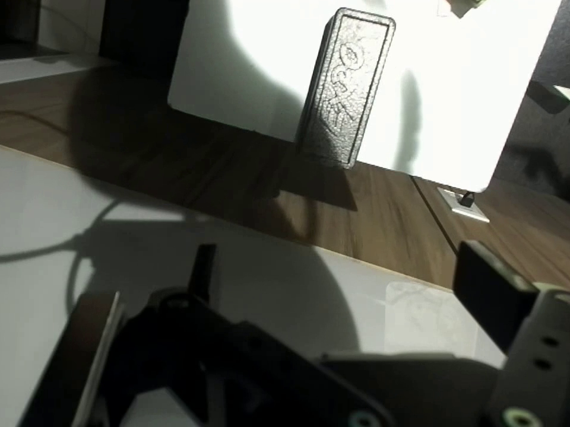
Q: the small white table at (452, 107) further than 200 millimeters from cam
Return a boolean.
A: true
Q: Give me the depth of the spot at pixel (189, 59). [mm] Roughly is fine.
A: 388 millimeters
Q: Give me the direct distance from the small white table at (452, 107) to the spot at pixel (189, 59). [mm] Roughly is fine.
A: 236 millimeters
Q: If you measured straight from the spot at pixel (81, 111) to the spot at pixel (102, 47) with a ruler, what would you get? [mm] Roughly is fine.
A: 687 millimeters
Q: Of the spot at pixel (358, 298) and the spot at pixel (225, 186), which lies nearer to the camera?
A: the spot at pixel (358, 298)
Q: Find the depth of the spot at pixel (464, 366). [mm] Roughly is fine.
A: 95 millimeters
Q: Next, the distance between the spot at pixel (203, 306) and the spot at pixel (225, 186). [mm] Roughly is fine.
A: 619 millimeters
